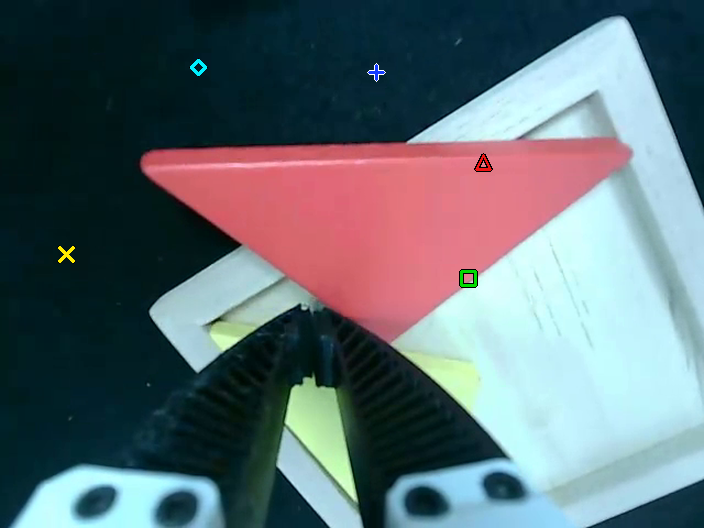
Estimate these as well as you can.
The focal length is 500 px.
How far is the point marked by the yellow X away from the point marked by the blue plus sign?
roughly 3.4 inches
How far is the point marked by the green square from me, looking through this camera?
It's about 4.6 inches away.
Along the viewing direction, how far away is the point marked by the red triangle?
Looks like 4.1 inches.
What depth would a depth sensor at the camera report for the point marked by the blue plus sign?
4.3 inches from the camera.
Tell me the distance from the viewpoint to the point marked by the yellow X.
About 4.8 inches from the camera.
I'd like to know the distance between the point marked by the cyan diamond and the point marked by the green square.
About 3.0 inches apart.
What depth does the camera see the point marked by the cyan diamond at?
I'd estimate 4.3 inches.
